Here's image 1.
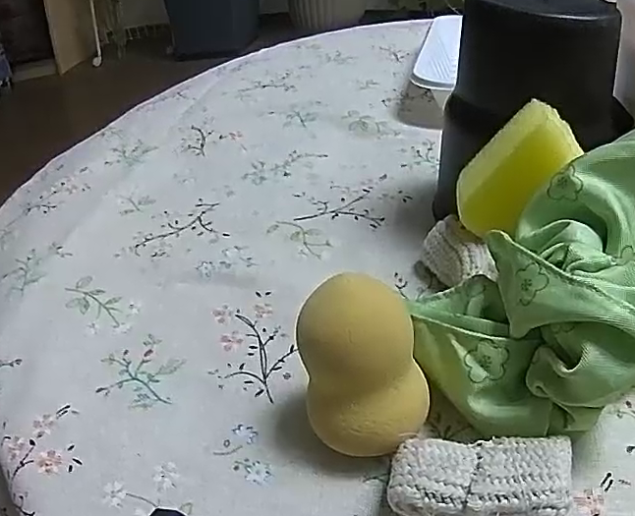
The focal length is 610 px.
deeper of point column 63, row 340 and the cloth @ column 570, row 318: Point column 63, row 340
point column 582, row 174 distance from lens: 191 millimetres
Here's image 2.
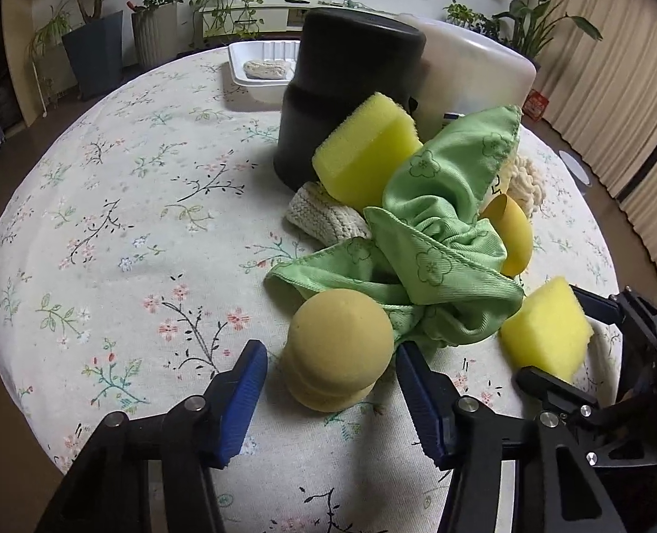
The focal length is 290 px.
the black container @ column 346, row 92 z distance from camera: 128 millimetres
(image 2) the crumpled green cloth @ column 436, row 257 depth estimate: 101 millimetres
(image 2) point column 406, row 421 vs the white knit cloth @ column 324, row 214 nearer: Point column 406, row 421
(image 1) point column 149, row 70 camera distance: 2109 millimetres
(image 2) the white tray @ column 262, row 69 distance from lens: 271 millimetres
